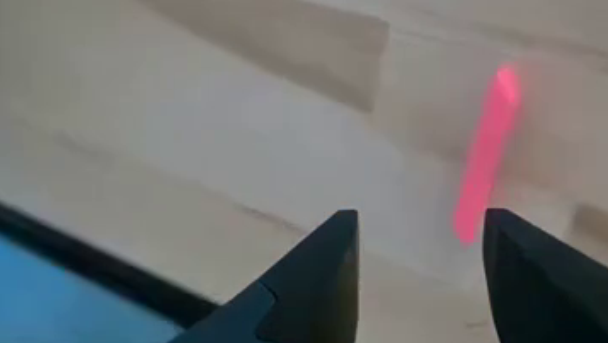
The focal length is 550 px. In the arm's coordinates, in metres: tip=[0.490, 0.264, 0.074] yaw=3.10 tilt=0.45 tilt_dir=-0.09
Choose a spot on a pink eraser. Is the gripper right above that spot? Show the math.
Pink eraser: pixel (503, 96)
Spot straight below the gripper: (510, 132)
Error right in the picture ≈ -0.002 m
Error up in the picture ≈ 0.011 m
Picture right, in the arm's axes = (cos(yaw), sin(yaw)) = (cos(3.10), sin(3.10)) = (-0.999, 0.042)
Picture up, in the arm's axes = (-sin(yaw), cos(yaw)) = (-0.042, -0.999)
Move = error right · picture right + error up · picture up = -0.002 · (-0.999, 0.042) + 0.011 · (-0.042, -0.999) = (0.002, -0.011) m
Goal = tip + move = (0.490, 0.264) + (0.002, -0.011) = (0.492, 0.253) m
Length of the move = √(0.002² + (-0.011)²) = 0.011 m
Lined up (within 0.02 m)? 0.011 < 0.02, so yes
